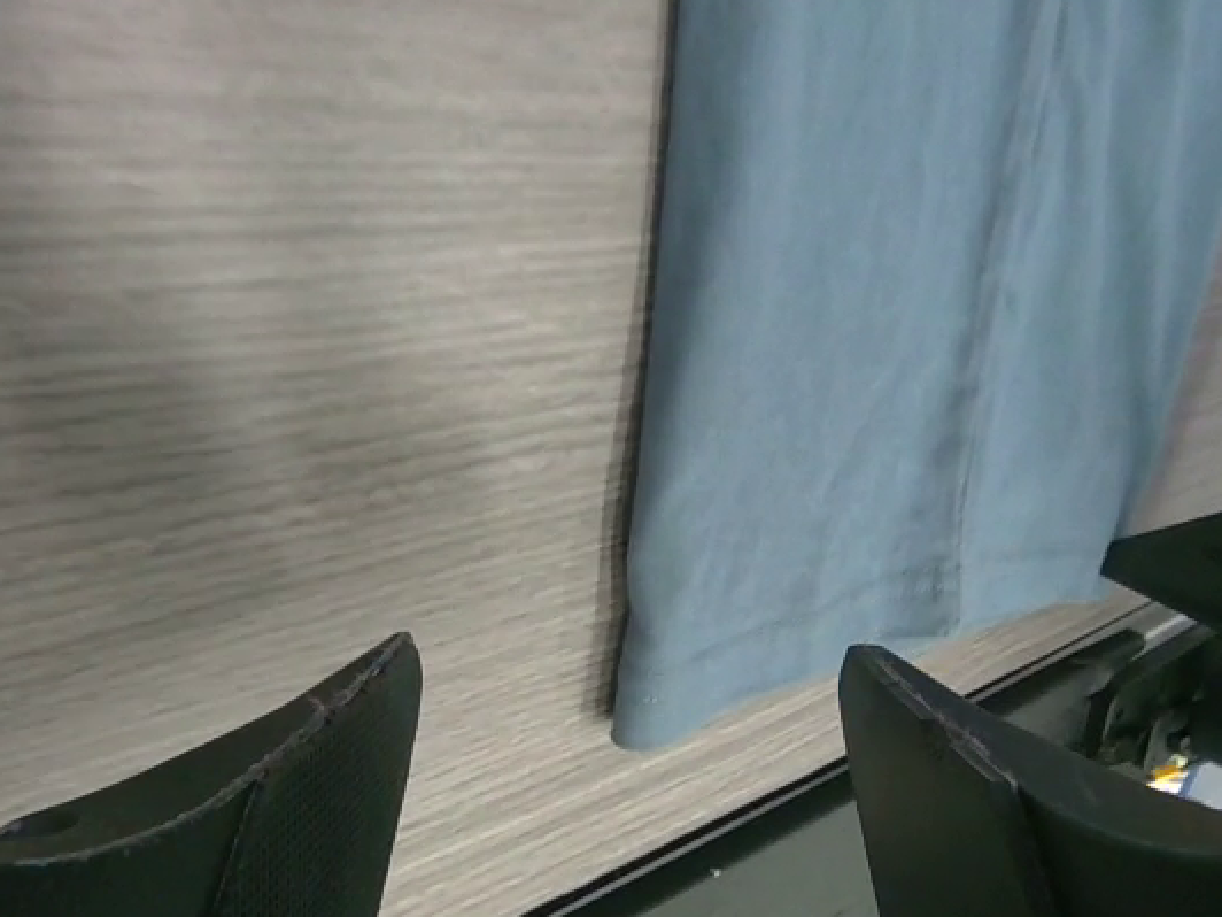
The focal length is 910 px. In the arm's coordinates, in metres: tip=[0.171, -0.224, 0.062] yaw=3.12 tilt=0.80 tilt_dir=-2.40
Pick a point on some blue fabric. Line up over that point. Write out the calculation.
Blue fabric: at (942, 212)
Spot straight below the gripper: (491, 569)
Offset right in the image ≈ 0.133 m
Offset up in the image ≈ 0.070 m
Image right, in the arm's axes = (cos(yaw), sin(yaw)) = (cos(3.12), sin(3.12)) = (-1.000, 0.022)
Image up, in the arm's axes = (-sin(yaw), cos(yaw)) = (-0.022, -1.000)
Move = offset right * image right + offset up * image up = 0.133 * (-1.000, 0.022) + 0.070 * (-0.022, -1.000) = (-0.135, -0.067) m
Target = tip + move = (0.171, -0.224) + (-0.135, -0.067) = (0.036, -0.291) m
Distance to move = sqrt((-0.135)^2 + (-0.067)^2) = 0.151 m
Already lined up (within 0.02 m)? 0.151 >= 0.02, so no
